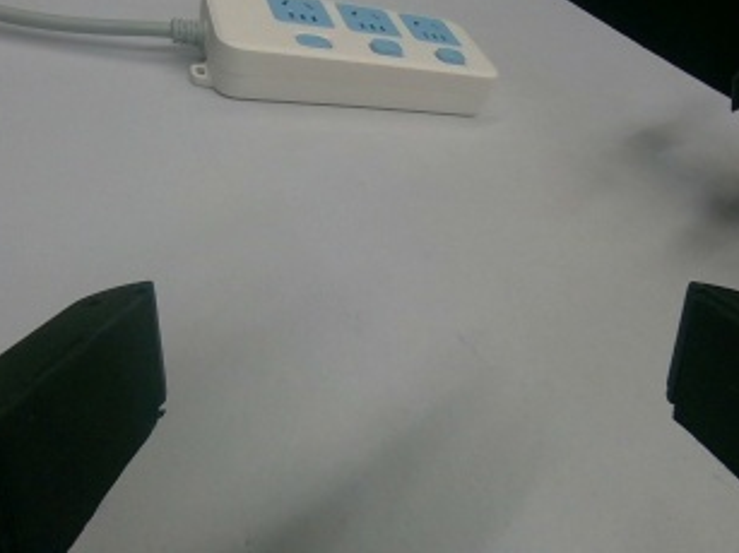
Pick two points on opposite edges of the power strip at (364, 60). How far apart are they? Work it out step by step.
Physical size: about 16.1 cm
Edges: (205, 37), (493, 80)
Size in pixels = sqrt((493 - 205)^2 + (80 - 37)^2) = 291 px
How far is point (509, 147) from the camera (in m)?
0.316
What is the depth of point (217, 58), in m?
0.251
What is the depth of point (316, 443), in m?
0.163
